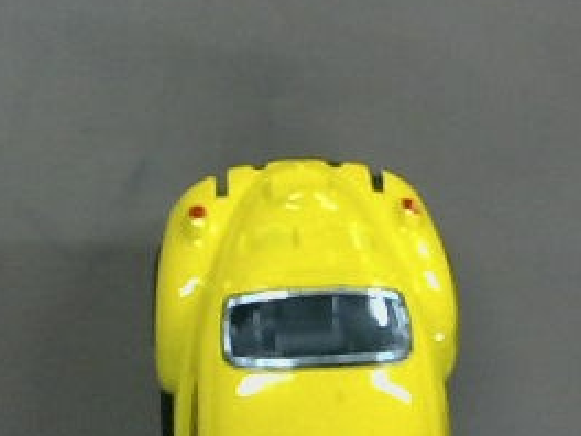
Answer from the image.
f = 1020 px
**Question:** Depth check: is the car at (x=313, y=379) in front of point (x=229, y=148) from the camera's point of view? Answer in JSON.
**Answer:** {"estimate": true}

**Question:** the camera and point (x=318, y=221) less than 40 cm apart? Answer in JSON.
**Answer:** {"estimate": true}

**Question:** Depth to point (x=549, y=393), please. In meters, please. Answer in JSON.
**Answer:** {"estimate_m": 0.197}

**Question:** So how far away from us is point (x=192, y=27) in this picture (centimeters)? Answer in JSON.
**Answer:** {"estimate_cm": 17.9}

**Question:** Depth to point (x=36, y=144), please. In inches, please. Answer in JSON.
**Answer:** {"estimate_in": 7.1}

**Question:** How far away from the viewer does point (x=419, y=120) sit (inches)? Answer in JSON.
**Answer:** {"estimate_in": 7.3}

